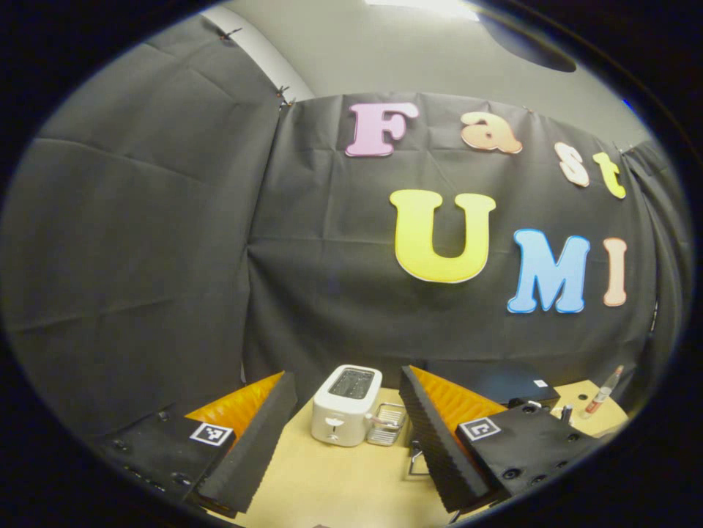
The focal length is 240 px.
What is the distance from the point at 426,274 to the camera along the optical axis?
2.274ft

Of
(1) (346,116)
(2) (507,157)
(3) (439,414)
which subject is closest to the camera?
(3) (439,414)

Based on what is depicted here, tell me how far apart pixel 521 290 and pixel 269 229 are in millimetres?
899

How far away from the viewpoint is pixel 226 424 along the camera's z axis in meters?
0.069

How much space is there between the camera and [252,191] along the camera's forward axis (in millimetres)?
745

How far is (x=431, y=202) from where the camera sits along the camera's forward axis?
0.717 meters

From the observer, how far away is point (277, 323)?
2.551 ft

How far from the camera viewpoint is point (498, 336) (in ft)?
2.072

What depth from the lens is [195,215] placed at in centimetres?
52.7

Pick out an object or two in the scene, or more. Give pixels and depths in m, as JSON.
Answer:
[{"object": "white two-slot toaster", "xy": [346, 405], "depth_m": 0.406}]

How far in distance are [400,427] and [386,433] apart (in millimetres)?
52

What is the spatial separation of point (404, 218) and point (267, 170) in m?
0.562

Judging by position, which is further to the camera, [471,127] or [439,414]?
[471,127]

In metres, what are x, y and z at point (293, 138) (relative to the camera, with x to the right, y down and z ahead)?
(-0.237, -0.600, 0.835)

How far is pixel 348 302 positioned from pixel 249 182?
1.908 feet

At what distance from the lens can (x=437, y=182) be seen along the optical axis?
72.3 cm

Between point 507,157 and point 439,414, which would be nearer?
point 439,414

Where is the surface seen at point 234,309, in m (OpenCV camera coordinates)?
(-0.384, 0.171, 0.690)
